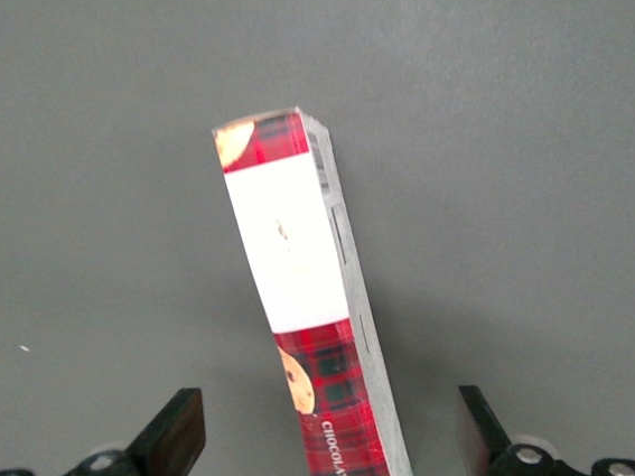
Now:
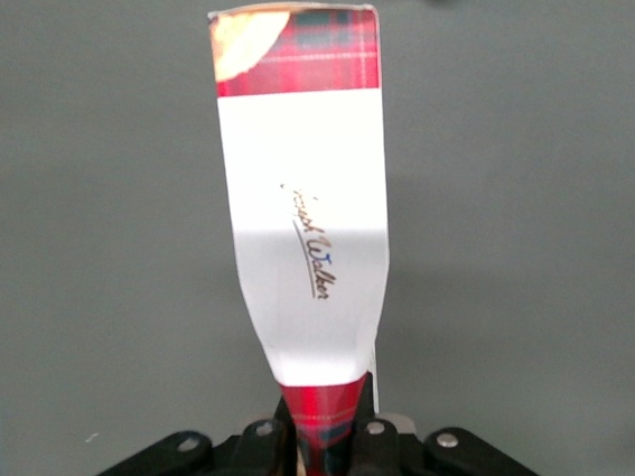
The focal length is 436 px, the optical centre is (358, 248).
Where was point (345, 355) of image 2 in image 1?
moved
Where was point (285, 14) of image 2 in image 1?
moved
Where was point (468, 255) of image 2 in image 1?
[627, 220]
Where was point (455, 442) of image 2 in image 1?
on the gripper
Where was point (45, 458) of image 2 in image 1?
out of view
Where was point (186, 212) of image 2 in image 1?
[238, 62]
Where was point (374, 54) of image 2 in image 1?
moved
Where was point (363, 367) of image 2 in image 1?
moved
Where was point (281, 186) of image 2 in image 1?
moved
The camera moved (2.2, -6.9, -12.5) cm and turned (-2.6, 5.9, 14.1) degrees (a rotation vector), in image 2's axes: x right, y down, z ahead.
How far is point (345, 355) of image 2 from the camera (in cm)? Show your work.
In image 1: it moved, so can't triangulate
Estimated depth ≈ 11.9 cm
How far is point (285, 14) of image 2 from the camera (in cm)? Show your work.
In image 1: it moved, so can't triangulate
Estimated depth ≈ 9.8 cm
